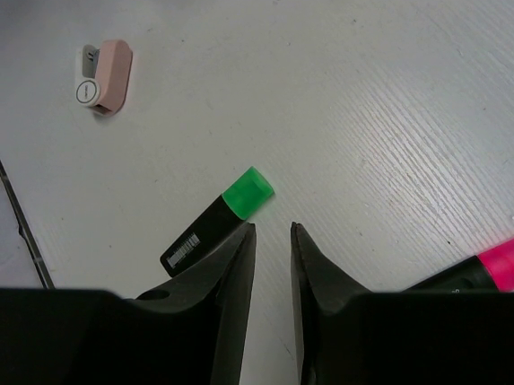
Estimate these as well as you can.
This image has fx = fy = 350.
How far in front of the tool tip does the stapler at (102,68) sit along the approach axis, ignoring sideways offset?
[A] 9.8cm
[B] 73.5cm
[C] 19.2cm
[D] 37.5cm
C

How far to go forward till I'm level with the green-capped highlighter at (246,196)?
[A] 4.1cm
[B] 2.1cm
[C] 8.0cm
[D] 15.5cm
C

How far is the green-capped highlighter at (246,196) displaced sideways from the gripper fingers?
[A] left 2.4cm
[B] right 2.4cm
A

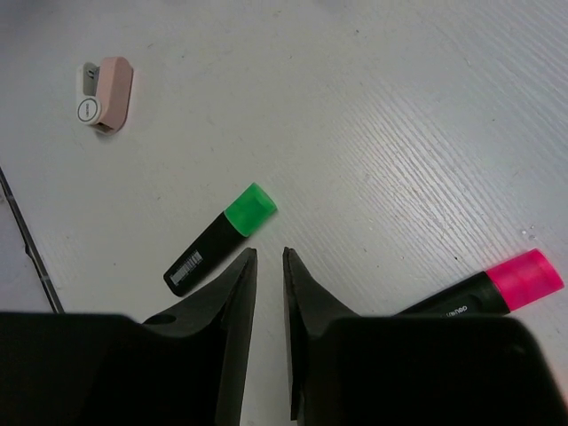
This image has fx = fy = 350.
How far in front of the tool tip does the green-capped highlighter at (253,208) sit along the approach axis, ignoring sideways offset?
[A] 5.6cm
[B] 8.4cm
B

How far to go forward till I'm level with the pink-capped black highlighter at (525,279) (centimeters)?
1.8cm

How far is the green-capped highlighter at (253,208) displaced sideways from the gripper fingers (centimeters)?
left 1.7cm

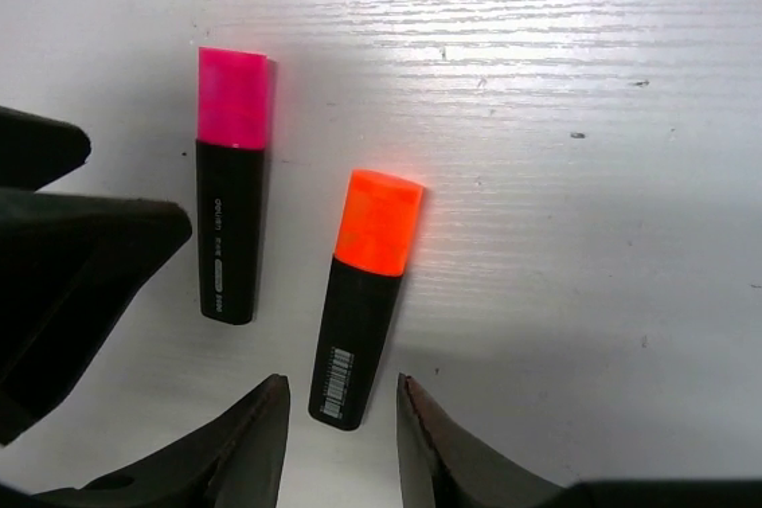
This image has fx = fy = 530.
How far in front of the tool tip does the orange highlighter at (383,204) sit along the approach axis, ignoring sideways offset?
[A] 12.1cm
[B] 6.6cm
B

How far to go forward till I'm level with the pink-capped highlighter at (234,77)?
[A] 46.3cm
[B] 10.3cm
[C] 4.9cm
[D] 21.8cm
B

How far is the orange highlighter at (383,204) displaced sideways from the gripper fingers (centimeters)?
right 1.2cm

